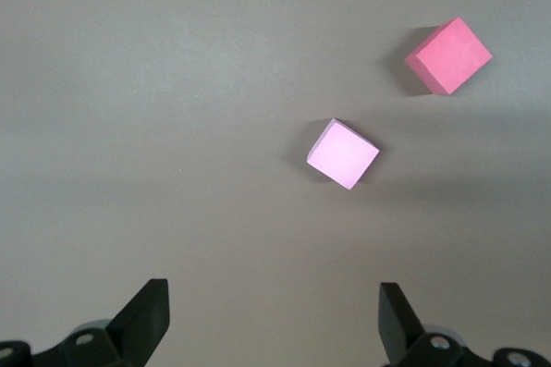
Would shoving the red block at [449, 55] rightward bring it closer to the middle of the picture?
No.
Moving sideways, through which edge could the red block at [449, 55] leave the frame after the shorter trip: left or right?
Right.
